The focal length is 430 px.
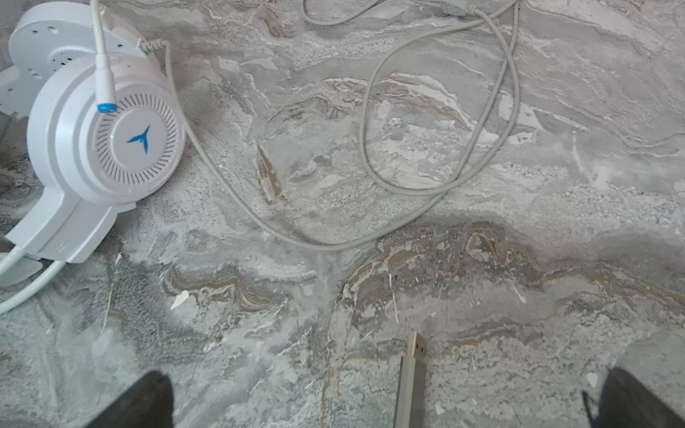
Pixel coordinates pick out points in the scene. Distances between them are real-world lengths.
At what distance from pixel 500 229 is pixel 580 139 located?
0.273ft

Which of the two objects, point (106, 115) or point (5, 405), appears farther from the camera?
point (5, 405)

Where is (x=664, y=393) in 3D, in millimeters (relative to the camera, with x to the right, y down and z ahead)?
(154, 79, 206)

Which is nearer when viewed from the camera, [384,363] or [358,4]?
[384,363]

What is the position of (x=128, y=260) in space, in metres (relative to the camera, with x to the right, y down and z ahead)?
(-0.144, 0.027, 0.319)

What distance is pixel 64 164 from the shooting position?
0.880ft

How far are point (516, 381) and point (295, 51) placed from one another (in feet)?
0.962

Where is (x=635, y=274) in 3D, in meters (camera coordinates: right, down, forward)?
(0.160, 0.031, 0.230)

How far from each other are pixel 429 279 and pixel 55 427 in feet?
0.734

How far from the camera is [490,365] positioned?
0.761ft

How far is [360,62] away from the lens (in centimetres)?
35.1

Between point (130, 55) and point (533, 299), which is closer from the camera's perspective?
point (533, 299)

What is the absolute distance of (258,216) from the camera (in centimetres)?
30.4

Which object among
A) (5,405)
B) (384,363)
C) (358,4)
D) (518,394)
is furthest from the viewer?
(358,4)

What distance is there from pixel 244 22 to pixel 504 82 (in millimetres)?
254

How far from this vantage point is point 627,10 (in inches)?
12.07

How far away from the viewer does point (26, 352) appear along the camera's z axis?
306mm

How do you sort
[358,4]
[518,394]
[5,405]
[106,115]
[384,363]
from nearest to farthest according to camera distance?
1. [518,394]
2. [384,363]
3. [106,115]
4. [5,405]
5. [358,4]

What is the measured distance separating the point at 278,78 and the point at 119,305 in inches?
7.62

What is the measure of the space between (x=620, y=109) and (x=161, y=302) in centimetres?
32.6

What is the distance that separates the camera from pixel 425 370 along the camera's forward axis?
236 millimetres

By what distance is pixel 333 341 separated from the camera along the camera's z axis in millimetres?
258

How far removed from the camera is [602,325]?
225 millimetres
